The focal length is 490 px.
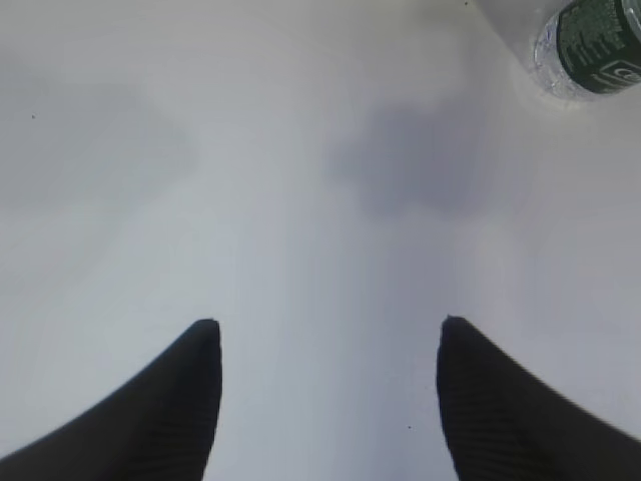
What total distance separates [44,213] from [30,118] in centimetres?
5.0

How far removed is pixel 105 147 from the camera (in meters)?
0.265

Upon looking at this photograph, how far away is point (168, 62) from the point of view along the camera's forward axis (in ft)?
0.878

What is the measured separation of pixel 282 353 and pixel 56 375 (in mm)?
120

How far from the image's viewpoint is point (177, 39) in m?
0.268

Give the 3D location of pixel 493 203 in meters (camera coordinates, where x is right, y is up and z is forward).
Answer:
(0.100, 0.012, 0.287)

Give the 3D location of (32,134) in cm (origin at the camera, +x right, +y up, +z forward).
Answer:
(-15.1, 4.7, 26.1)

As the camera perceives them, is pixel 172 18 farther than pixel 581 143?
No

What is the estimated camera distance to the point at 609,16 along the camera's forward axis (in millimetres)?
221

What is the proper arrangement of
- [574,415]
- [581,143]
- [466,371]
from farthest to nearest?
[581,143]
[466,371]
[574,415]

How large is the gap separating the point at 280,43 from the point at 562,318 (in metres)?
0.227

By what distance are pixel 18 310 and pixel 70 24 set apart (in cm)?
15.3

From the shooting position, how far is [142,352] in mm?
269

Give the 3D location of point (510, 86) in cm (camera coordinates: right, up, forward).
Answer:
(11.0, 8.0, 28.7)

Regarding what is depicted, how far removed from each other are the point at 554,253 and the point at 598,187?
0.047 m

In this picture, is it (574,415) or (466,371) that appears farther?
(466,371)

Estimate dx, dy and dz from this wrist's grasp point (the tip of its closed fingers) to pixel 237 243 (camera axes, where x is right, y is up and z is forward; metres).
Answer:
(-0.048, 0.021, 0.152)

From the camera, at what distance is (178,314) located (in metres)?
0.270

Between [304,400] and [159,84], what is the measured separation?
7.53 inches

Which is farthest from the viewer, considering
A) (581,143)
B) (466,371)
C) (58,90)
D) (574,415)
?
(581,143)

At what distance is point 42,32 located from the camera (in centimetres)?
26.1

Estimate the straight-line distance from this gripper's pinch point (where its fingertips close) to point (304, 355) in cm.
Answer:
16.3

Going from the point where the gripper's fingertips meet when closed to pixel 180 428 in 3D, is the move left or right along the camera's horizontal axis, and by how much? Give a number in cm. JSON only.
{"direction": "left", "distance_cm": 2.8}

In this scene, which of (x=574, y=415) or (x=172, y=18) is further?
(x=172, y=18)

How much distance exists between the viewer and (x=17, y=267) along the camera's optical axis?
0.857ft

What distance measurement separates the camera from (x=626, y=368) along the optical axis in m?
0.298

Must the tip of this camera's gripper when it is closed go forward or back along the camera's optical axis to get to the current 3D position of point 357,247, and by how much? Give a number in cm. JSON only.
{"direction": "forward", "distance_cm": 15.9}
